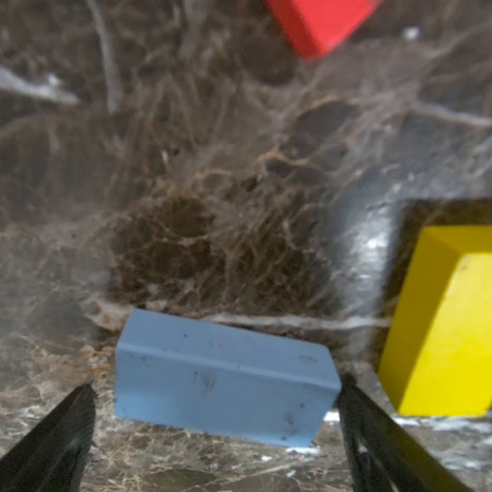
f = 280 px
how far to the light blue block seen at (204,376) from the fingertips about 29mm
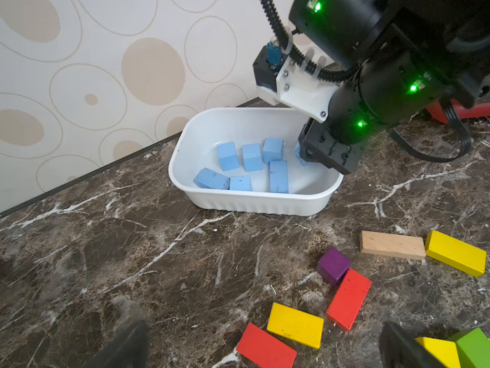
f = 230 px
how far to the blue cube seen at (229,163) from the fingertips about 320mm
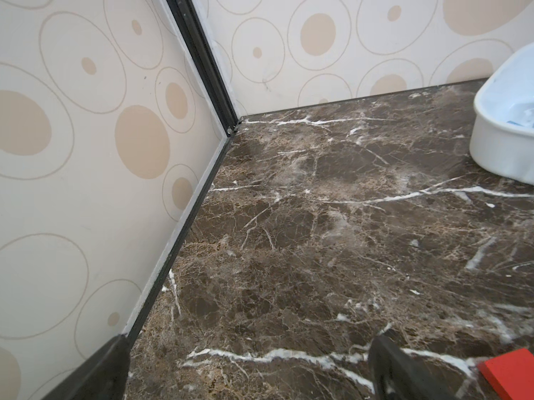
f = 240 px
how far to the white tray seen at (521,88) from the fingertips about 409mm
